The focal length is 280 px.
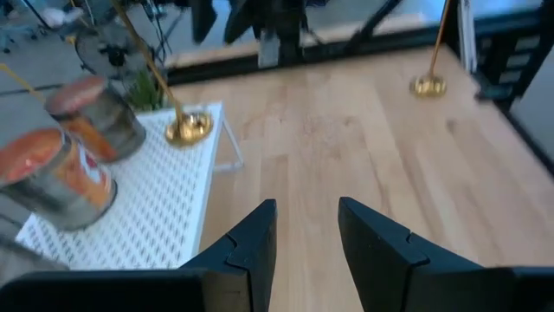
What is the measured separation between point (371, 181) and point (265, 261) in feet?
1.264

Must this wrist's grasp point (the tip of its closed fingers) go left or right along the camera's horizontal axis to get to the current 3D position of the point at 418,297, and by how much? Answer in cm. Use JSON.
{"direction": "right", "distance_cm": 1.8}

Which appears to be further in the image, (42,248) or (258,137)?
(258,137)

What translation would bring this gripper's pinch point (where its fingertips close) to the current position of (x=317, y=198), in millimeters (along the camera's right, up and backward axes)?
(48, -42, -322)

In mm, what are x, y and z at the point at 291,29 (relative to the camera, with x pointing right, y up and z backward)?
(28, 297, -647)

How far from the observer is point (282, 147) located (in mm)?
515

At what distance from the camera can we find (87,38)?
212.9 cm

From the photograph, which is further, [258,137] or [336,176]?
[258,137]

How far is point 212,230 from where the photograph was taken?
426 mm

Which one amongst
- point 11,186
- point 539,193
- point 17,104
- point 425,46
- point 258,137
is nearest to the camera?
point 11,186

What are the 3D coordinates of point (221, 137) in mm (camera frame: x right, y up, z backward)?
(-116, 42, -560)

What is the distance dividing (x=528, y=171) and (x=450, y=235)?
0.164m

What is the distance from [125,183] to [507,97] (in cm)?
62.6

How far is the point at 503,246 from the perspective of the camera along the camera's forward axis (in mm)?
339

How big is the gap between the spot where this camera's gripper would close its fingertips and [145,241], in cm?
22.7

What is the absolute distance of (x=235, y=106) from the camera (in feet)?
2.044

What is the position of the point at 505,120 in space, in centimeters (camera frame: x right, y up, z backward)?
(38.0, 6.3, -46.5)

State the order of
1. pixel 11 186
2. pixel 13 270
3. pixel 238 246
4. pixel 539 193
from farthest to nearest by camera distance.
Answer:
pixel 539 193
pixel 11 186
pixel 13 270
pixel 238 246

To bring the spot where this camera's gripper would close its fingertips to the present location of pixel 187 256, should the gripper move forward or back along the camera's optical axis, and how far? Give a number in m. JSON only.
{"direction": "forward", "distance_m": 0.147}

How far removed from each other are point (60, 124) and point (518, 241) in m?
0.559

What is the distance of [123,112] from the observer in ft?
1.124

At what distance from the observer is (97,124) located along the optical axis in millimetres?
319

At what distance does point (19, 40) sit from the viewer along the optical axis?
370.2 cm

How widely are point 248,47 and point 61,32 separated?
3877mm

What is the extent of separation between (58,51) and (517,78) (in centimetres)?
424.1

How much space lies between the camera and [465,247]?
346mm
